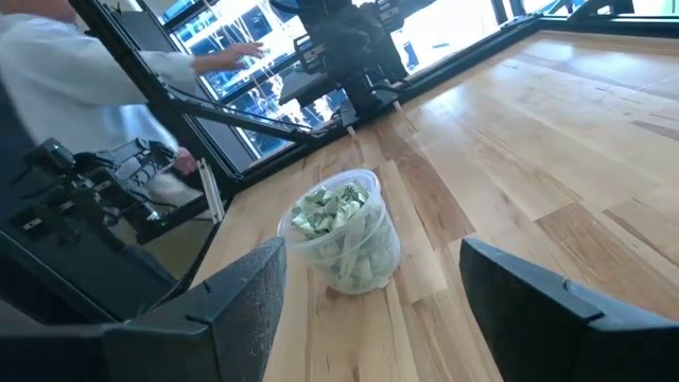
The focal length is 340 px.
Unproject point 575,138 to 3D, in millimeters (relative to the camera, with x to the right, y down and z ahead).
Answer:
(240, -56, 356)

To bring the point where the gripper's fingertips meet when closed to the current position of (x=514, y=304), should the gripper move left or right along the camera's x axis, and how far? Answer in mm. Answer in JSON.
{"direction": "right", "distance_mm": 28}

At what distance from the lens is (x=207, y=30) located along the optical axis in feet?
9.275

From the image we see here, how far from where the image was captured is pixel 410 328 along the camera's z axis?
27.1 cm

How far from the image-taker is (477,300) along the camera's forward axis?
9.5 centimetres

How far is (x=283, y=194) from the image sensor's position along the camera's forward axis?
2.099ft

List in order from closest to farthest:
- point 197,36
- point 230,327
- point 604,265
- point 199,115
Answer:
point 230,327 → point 604,265 → point 199,115 → point 197,36

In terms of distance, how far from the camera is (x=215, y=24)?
2823 mm

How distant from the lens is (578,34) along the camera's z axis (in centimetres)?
56.5

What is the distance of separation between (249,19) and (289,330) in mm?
3024

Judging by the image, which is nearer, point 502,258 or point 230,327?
point 230,327

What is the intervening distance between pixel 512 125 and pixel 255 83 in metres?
3.031

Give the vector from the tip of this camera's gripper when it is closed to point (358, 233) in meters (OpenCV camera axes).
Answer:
(0.000, 0.016, 0.178)

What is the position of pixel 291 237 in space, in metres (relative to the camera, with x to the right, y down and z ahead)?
(-0.049, 0.042, 0.318)

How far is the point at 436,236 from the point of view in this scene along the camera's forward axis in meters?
0.344

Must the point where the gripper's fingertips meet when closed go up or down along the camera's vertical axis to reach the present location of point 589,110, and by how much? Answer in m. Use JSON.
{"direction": "up", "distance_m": 0.109}

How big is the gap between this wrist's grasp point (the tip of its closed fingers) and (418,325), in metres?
0.188

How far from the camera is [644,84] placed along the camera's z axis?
372 mm

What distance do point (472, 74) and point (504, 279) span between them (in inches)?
25.93

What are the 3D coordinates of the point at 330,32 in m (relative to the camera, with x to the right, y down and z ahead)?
(-0.022, -0.240, 0.517)

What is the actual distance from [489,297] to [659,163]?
29.6 cm

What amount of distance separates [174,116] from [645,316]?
29.82 inches

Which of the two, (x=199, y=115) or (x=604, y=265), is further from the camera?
(x=199, y=115)

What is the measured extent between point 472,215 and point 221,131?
63.0 cm

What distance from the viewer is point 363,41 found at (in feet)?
1.675

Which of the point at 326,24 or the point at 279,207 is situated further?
the point at 279,207

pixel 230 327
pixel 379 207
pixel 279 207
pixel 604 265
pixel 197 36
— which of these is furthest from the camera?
pixel 197 36
